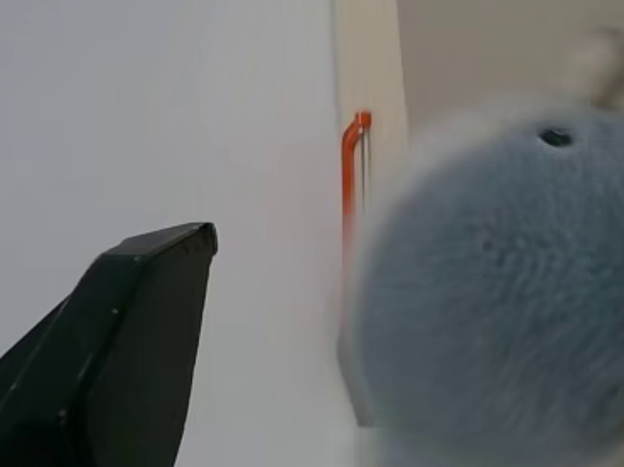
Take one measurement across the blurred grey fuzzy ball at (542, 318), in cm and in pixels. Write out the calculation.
True size ≈ 6.2 cm
Edge pixels: (433, 129), (616, 446)
Size in pixels = √((616 − 433)² + (446 − 129)²) = 366 px
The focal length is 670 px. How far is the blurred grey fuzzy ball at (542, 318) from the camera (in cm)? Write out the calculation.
Depth = focal length × true size / size in pixels = 670 × 6.2 / 366 = 11.3 cm
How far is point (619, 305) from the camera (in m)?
0.105
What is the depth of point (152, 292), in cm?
7.7
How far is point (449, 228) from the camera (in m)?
0.106
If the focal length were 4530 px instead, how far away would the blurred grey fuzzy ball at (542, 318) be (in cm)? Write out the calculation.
Depth = focal length × true size / size in pixels = 4530 × 6.2 / 366 = 76.7 cm
